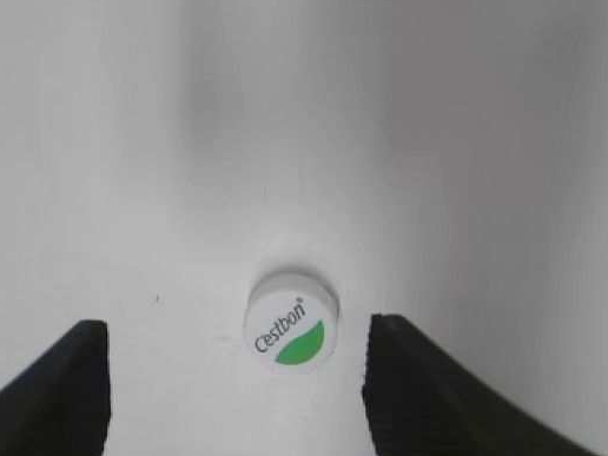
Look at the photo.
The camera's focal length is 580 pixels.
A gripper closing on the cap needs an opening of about 3.0 cm.
